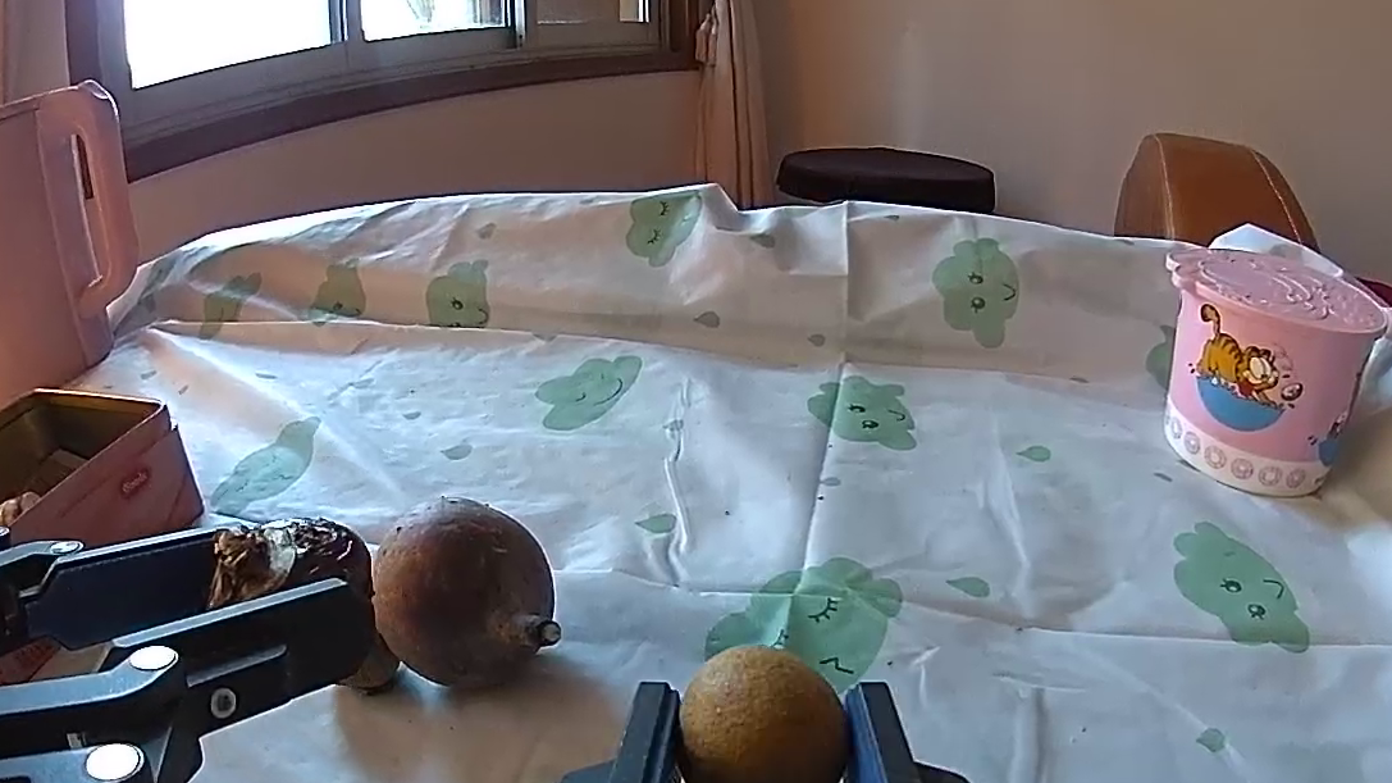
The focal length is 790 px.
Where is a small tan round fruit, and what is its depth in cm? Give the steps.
Pixel: (762, 725)
Opposite edges: (681, 737), (847, 737)
Span in pixels = 847 - 681 = 166 px
Actual span ~ 2.3 cm
Depth = focal length * actual span / span in pixels = 790 * 2.3 / 166 = 10.9 cm
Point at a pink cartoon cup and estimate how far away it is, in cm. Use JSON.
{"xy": [1274, 337], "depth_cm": 24.7}
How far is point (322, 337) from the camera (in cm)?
39.6
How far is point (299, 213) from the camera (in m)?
1.20
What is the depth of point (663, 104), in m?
2.06
